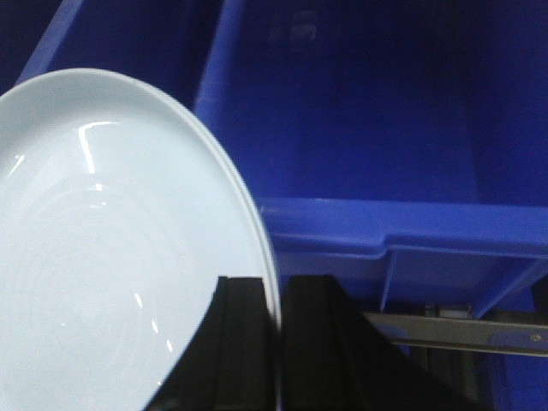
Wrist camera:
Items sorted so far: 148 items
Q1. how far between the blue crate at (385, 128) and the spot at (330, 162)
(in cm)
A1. I'd say 6.7 cm.

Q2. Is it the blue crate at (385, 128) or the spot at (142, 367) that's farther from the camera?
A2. Farther: the blue crate at (385, 128)

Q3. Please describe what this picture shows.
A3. A shiny white, rounded dish-like object appears close to the camera on the left, in front of a blue plastic structure resembling a bin, with dark gripper parts at the bottom edge and a metal rail behind them.

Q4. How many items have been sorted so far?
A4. 148 items

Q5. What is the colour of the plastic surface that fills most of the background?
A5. Blue

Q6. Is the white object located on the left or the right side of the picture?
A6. On the left side

